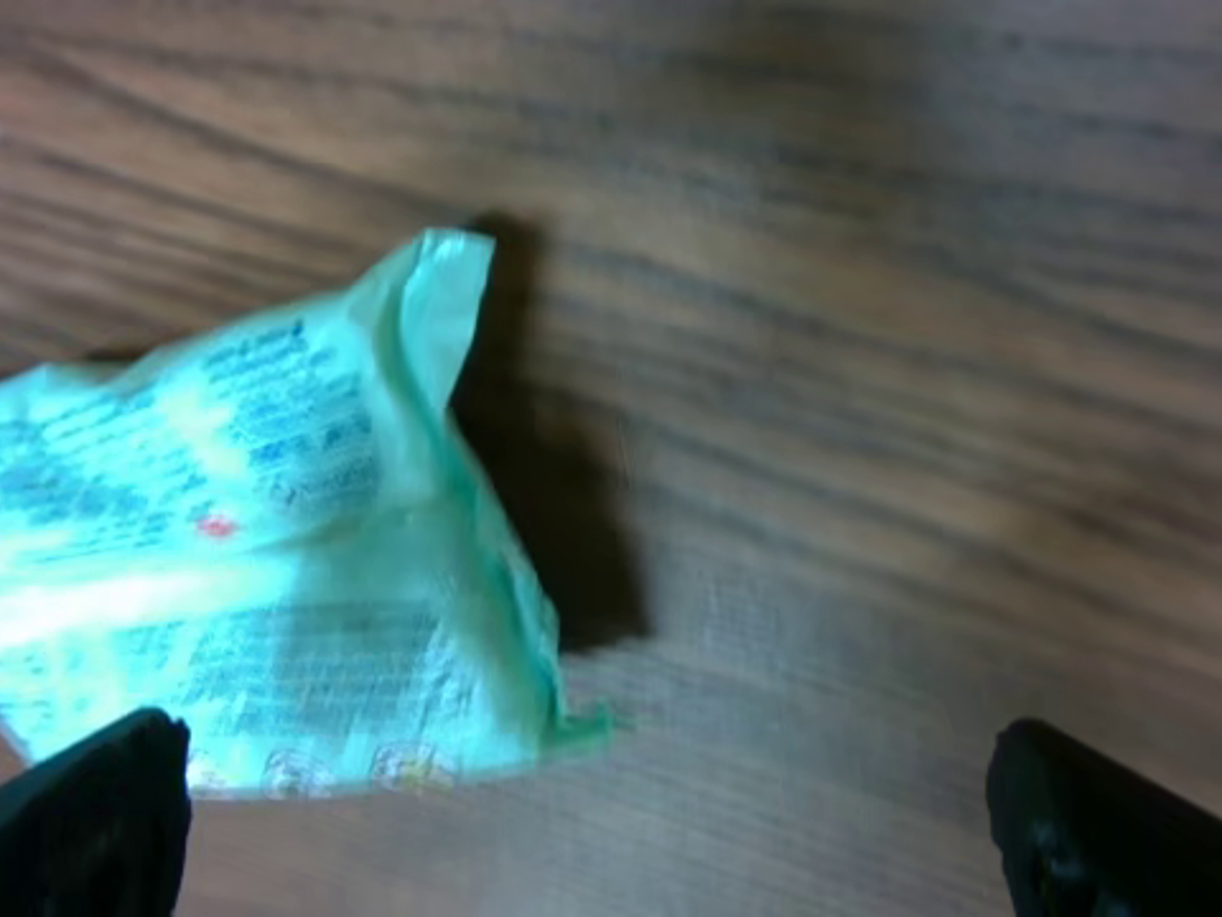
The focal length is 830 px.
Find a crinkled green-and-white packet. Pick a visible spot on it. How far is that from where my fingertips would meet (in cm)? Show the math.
Where the fingertips would meet: pixel (606, 757), depth ≈ 9.5 cm
Crinkled green-and-white packet: pixel (189, 533), depth ≈ 11.5 cm
Forward = object depth − fingertip depth = 11.5 − 9.5 = 2.0 cm
Right of the fingertips ≈ -5.8 cm
Down from the fingertips ≈ -2.4 cm
Total distance = √(forward² + right² + down²) = √(2.0² + (-5.8)² + (-2.4)²) = 6.6 cm
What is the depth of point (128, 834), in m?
0.084
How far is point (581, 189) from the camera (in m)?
0.111
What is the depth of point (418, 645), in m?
0.110
